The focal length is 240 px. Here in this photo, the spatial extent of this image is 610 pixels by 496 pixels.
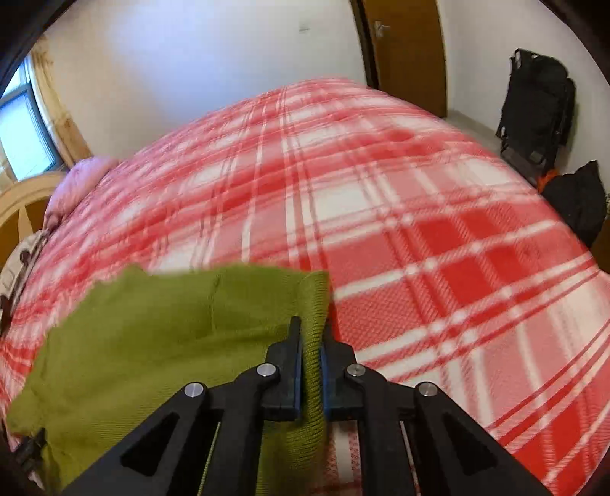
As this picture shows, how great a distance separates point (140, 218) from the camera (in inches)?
11.04

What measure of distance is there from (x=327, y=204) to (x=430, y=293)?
0.111 metres

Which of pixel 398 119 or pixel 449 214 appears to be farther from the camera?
pixel 398 119

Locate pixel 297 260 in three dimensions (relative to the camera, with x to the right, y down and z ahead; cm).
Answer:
(-0.7, -0.1, 16.0)

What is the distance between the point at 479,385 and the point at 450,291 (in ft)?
0.187

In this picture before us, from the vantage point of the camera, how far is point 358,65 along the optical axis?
1.469 metres

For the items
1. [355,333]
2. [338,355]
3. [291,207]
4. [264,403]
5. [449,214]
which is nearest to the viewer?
[264,403]

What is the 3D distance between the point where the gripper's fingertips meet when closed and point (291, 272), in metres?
0.034

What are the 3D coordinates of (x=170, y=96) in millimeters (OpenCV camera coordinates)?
(-1198, -1443, 1390)

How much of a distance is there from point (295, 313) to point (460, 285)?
0.098 meters

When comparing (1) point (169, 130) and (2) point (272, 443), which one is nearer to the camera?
(2) point (272, 443)

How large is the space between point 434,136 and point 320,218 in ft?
0.675

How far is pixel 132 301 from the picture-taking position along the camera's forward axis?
15.9 centimetres

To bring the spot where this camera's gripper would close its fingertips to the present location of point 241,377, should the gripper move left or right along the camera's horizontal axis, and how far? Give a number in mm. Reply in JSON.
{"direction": "left", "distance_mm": 24}

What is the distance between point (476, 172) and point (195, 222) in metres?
0.298

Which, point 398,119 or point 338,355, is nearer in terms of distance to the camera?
point 338,355

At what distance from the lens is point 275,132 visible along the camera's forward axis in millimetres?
357

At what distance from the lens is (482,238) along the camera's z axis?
0.432 feet

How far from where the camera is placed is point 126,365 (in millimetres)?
123

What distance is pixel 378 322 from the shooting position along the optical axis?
0.387ft

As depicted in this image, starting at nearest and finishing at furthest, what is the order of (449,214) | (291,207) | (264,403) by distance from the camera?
1. (264,403)
2. (449,214)
3. (291,207)

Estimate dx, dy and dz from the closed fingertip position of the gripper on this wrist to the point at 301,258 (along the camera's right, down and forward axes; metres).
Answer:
(-0.005, -0.040, 0.031)

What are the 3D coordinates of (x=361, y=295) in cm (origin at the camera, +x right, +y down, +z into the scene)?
(3.0, 1.9, 13.1)

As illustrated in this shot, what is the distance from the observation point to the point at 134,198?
0.349 metres

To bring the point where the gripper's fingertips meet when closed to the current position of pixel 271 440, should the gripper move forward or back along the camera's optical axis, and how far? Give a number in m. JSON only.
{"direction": "back", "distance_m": 0.046}

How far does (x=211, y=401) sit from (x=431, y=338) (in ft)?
0.340

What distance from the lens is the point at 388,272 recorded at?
0.445ft
